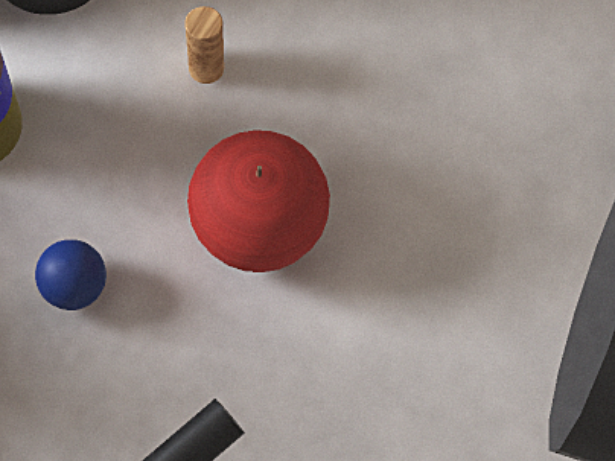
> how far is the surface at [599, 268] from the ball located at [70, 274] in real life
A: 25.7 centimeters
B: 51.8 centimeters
B
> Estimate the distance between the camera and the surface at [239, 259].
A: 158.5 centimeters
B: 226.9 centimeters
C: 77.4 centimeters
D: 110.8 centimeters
C
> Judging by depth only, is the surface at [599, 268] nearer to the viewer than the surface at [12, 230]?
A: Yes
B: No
A
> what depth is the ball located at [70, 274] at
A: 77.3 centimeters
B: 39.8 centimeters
A
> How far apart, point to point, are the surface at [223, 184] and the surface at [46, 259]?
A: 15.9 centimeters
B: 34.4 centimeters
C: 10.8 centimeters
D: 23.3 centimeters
C
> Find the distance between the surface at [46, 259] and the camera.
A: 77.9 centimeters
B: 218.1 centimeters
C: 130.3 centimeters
A
